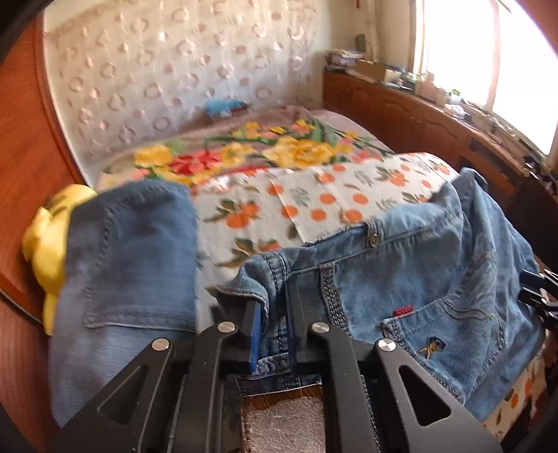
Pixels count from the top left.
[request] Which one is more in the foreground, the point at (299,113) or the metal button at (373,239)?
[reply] Should be the metal button at (373,239).
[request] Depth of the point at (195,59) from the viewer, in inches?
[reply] Roughly 46.5 in from the viewpoint.
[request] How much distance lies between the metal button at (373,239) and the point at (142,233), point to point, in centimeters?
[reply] Roughly 18.5 cm.
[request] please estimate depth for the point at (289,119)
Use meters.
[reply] 1.131 m, roughly.
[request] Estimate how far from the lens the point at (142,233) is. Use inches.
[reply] Roughly 6.2 in.
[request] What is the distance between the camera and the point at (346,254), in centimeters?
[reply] It's 14.3 cm away.
